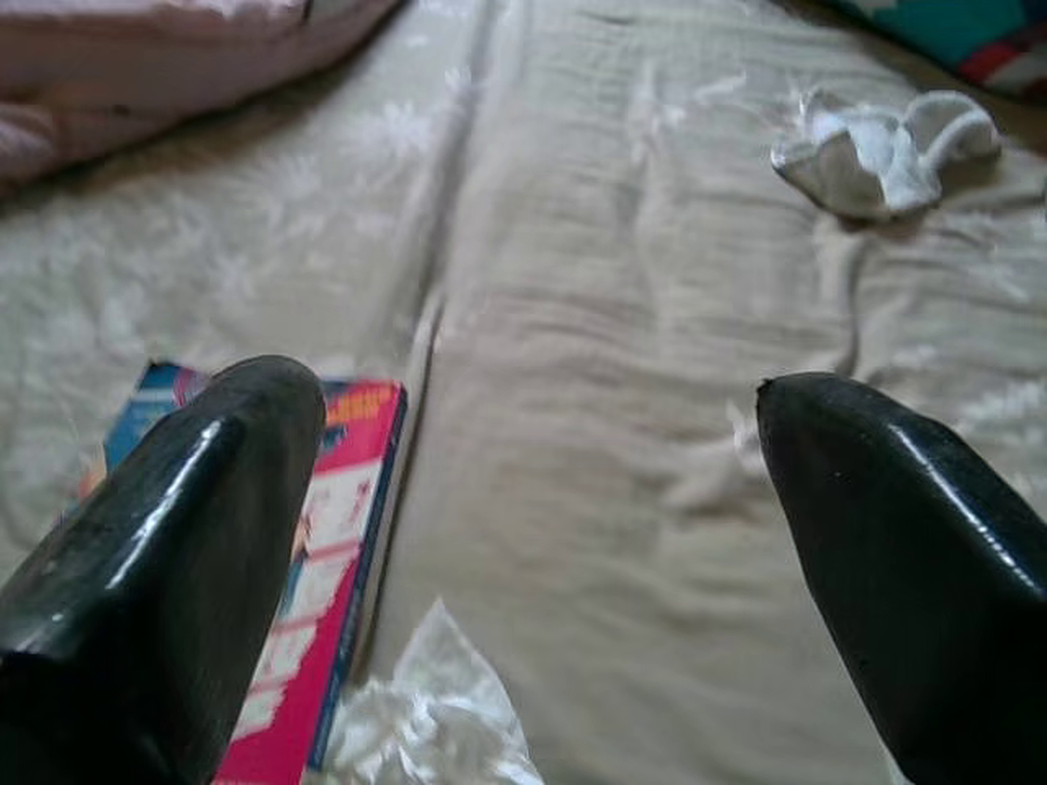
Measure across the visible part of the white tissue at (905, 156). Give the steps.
Actual span ~ 19.2 cm
Edge pixels: (771, 156), (985, 156)
Span in pixels = 985 - 771 = 214 px
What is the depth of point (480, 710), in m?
0.278
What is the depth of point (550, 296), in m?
0.450
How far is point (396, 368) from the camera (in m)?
0.401
